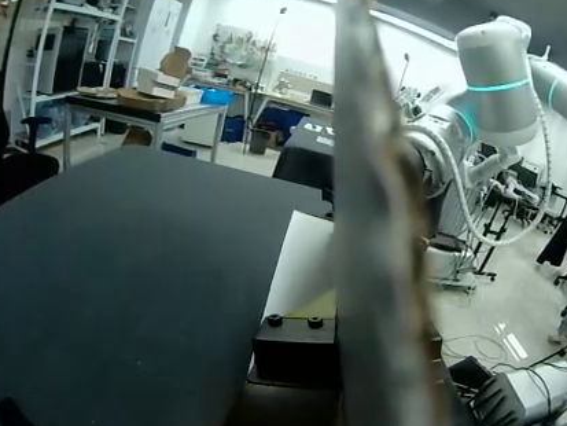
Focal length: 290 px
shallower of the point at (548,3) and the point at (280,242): the point at (280,242)
